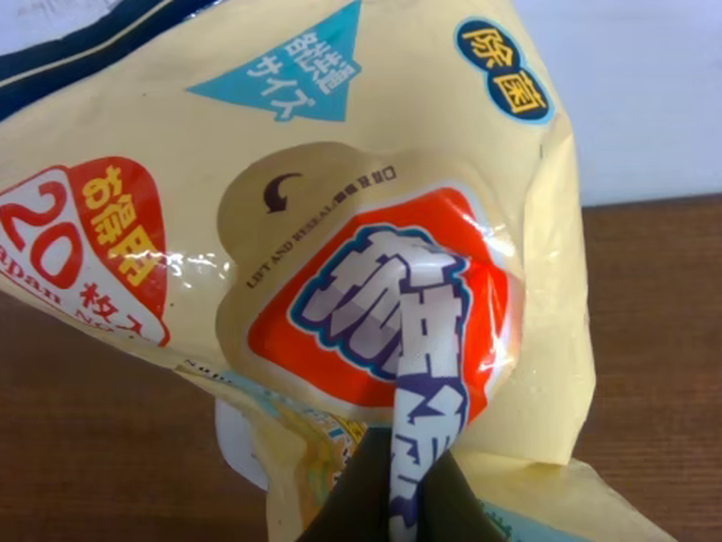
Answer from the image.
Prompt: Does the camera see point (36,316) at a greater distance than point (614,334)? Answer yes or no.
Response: Yes

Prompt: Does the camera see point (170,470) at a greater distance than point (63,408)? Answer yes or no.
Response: No

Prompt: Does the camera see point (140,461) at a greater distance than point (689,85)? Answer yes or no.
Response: Yes

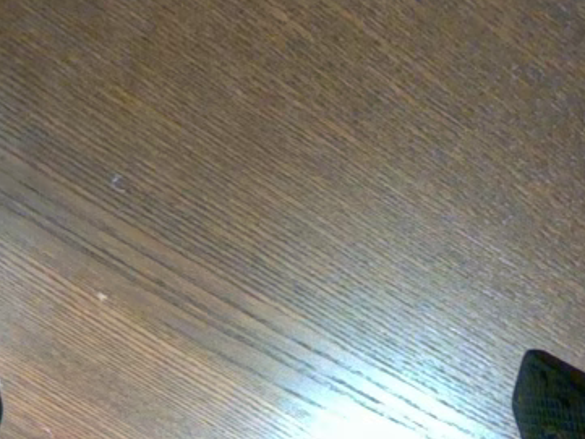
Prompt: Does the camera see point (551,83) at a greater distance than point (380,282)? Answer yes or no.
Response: No

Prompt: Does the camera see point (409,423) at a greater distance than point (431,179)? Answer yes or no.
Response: Yes

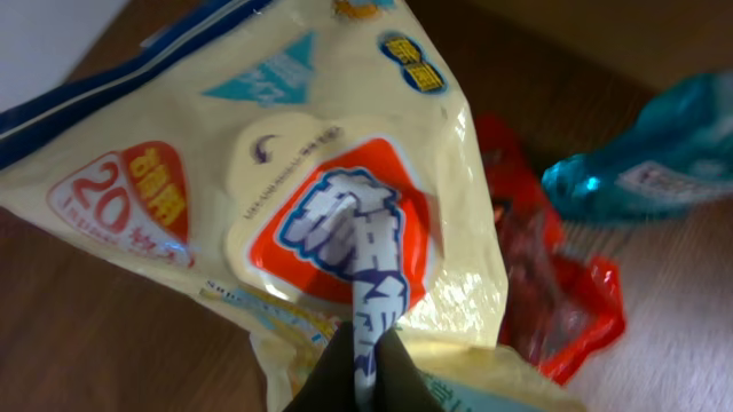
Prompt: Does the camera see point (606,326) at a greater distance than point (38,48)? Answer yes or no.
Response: No

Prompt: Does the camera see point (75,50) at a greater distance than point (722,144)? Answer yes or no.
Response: Yes

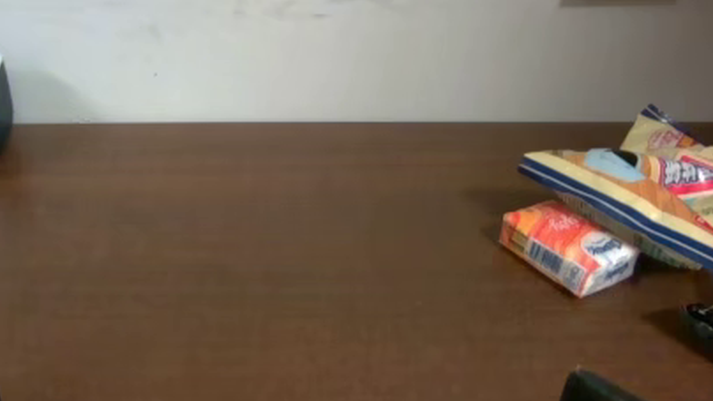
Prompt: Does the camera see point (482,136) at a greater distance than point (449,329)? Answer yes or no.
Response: Yes

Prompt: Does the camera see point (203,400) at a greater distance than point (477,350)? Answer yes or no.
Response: No

